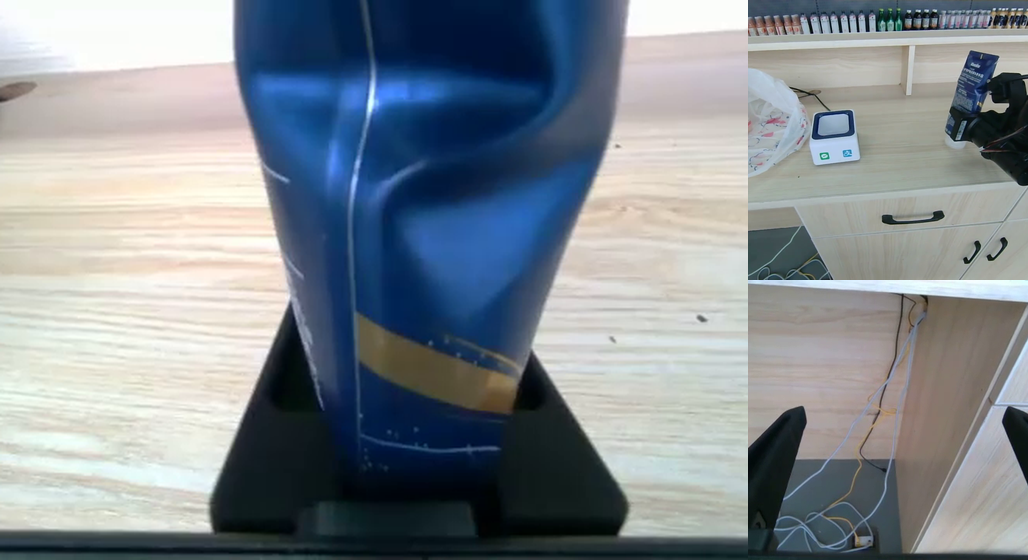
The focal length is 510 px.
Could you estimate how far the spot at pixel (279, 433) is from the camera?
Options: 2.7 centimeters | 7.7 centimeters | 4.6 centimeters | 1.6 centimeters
7.7 centimeters
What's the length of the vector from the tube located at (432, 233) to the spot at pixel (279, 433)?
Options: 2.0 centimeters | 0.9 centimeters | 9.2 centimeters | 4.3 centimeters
4.3 centimeters
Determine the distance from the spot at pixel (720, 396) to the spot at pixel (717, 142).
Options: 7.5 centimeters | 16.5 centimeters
16.5 centimeters
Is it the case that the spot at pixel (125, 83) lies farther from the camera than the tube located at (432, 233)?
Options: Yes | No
Yes
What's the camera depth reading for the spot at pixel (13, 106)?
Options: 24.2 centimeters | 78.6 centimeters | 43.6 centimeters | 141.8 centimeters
43.6 centimeters
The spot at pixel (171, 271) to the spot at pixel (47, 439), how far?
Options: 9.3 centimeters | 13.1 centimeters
9.3 centimeters
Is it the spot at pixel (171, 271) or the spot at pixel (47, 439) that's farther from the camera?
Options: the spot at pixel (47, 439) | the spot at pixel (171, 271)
the spot at pixel (171, 271)
